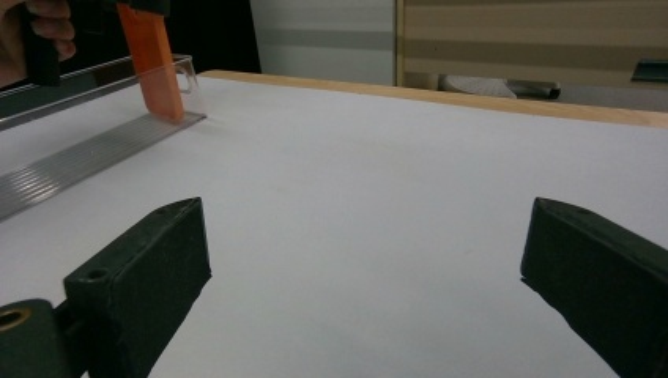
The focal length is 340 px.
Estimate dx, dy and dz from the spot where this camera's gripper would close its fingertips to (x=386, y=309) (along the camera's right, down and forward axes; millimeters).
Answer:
(20, 56, 70)

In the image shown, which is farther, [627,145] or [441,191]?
[627,145]

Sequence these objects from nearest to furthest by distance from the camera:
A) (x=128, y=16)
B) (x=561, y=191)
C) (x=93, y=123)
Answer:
(x=561, y=191), (x=93, y=123), (x=128, y=16)

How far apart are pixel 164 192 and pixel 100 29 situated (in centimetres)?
17.6

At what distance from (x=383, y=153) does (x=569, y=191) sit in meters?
0.15

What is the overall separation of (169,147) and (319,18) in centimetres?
137.0

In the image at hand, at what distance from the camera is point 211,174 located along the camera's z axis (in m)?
0.32

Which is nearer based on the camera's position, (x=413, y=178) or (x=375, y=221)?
(x=375, y=221)

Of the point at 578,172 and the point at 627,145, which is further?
the point at 627,145

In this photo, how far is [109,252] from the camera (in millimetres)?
66

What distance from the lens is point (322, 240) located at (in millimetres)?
231

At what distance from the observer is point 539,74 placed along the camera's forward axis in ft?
4.11

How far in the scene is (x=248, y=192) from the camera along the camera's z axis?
28.5 cm

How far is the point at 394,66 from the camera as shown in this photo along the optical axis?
4.867 feet

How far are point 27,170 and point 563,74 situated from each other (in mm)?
1482

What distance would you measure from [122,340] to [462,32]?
149.1 cm

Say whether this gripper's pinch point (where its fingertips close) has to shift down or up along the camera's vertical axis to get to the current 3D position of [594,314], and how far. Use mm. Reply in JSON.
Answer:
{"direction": "down", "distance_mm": 18}

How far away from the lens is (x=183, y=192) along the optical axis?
0.29 m

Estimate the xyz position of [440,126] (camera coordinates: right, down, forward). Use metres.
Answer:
(0.111, -0.065, 0.350)

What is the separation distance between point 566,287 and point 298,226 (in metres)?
0.18

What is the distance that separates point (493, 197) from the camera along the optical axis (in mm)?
250

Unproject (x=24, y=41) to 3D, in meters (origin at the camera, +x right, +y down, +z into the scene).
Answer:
(-0.286, -0.138, 0.316)

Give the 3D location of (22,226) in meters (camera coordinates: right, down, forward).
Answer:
(-0.252, 0.029, 0.276)

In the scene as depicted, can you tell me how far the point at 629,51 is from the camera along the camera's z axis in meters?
1.08

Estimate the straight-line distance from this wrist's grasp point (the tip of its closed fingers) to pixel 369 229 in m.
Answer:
0.13

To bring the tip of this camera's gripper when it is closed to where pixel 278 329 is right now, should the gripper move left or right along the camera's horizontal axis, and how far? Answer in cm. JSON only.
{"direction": "left", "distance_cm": 3.7}

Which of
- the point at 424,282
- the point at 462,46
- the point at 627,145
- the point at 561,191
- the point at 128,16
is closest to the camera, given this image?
the point at 424,282
